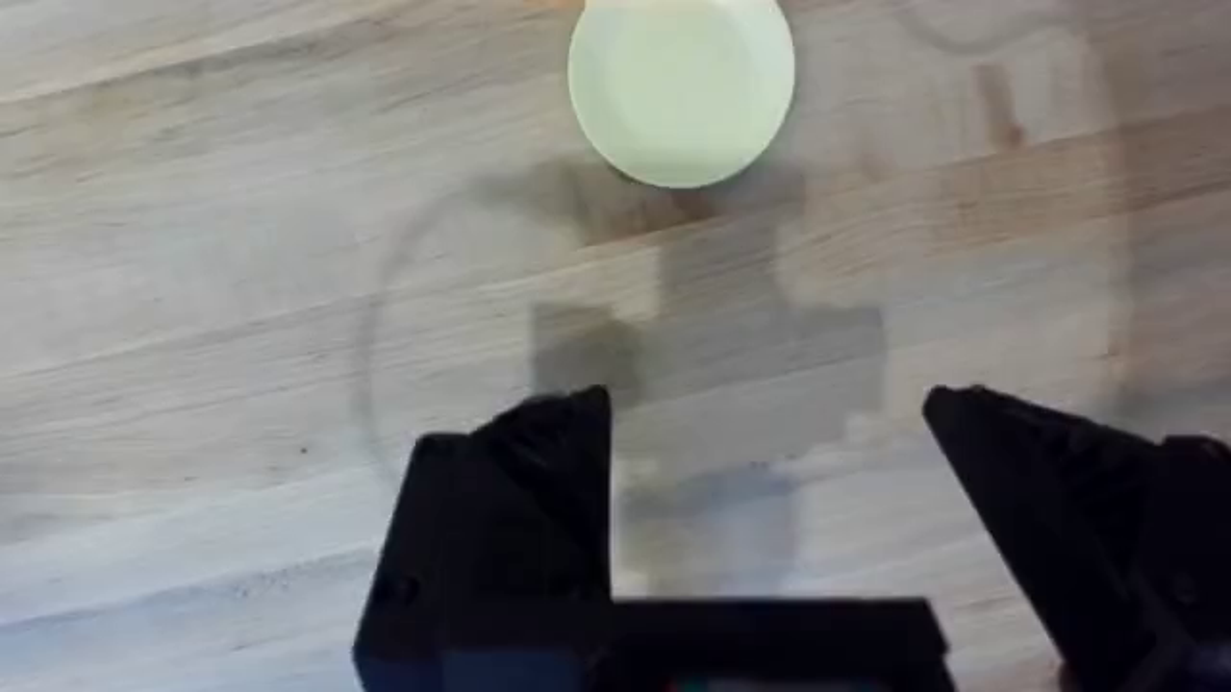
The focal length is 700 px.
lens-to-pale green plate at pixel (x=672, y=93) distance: 36.1 centimeters
